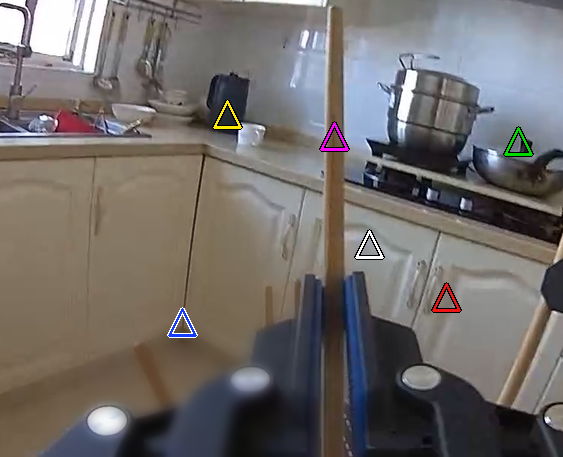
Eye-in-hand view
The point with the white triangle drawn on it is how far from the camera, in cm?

The depth of the point with the white triangle drawn on it is 127 centimeters.

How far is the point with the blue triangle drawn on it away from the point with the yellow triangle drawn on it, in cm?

The Euclidean distance from the point with the blue triangle drawn on it to the point with the yellow triangle drawn on it measures 87 centimeters.

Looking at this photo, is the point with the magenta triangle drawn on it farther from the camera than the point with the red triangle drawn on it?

no

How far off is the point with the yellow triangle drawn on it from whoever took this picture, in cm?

The point with the yellow triangle drawn on it is at a depth of 191 centimeters.

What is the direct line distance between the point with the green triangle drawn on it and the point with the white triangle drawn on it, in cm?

The direct distance between the point with the green triangle drawn on it and the point with the white triangle drawn on it works out to 78 centimeters.

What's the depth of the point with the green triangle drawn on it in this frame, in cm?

The point with the green triangle drawn on it has a depth from the camera of 154 centimeters.

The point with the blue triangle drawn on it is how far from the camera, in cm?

From the lens, the point with the blue triangle drawn on it is about 175 centimeters away.

